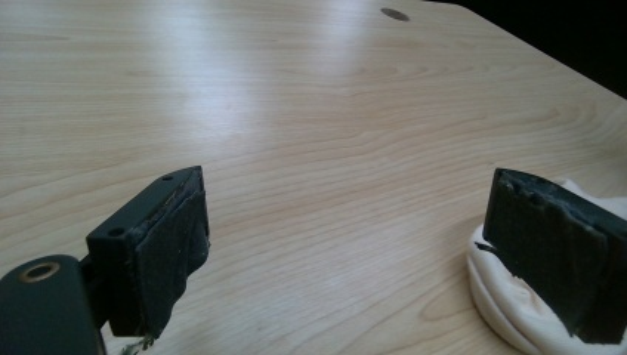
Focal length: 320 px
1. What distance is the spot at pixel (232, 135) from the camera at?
209 millimeters
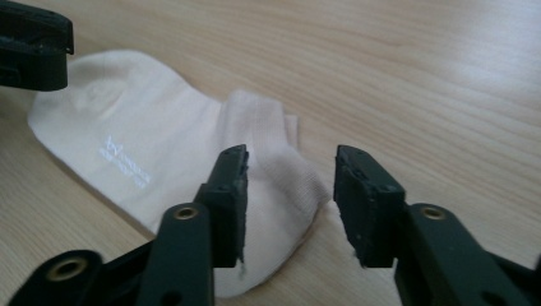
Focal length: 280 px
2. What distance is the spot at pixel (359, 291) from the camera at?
117 millimeters
